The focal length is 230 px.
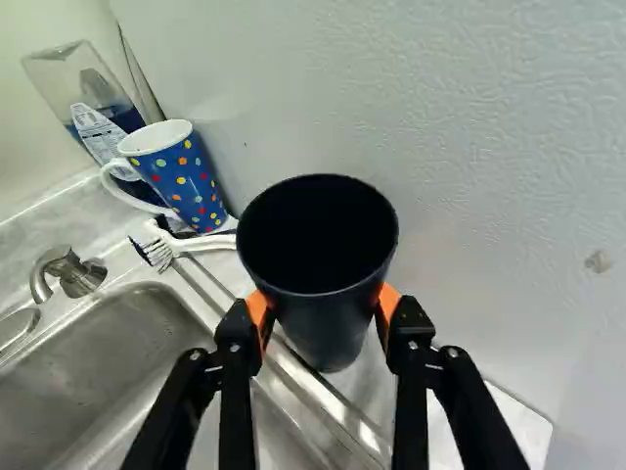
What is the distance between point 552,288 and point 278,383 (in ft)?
0.742

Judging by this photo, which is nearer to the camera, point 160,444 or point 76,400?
point 160,444

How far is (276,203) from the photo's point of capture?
0.142 m

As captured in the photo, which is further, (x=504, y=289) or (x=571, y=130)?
(x=504, y=289)

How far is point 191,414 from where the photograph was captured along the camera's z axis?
0.104 m

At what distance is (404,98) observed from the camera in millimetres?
118

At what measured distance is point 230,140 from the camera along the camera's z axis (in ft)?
0.865

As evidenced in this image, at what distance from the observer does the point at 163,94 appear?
30.8cm

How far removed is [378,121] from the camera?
0.134 meters

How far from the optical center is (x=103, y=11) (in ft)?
0.943

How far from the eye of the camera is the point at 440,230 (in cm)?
15.1

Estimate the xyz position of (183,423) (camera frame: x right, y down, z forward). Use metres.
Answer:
(-0.058, 0.075, 0.096)

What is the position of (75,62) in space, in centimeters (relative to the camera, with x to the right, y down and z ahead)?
(-30.4, -22.5, 27.3)

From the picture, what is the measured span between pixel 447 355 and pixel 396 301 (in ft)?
0.137

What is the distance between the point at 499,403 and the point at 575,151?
0.214 metres

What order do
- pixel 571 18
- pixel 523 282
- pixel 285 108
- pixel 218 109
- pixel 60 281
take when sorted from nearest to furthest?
pixel 571 18 < pixel 523 282 < pixel 285 108 < pixel 218 109 < pixel 60 281

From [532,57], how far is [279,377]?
275mm
